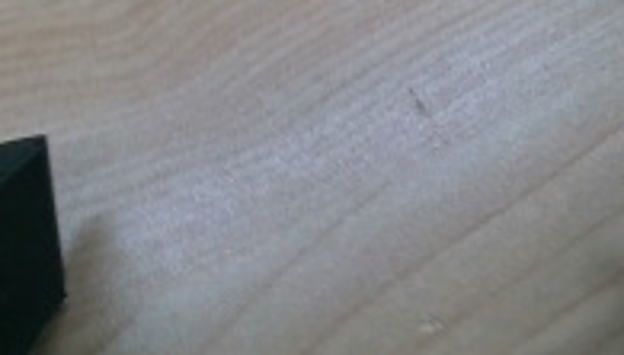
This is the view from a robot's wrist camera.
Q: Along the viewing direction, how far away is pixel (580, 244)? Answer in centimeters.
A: roughly 10.4 centimeters
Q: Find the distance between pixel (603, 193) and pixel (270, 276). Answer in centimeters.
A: roughly 5.2 centimeters
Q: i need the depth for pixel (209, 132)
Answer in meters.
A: roughly 0.109 meters
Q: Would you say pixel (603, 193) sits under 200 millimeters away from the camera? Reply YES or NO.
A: YES
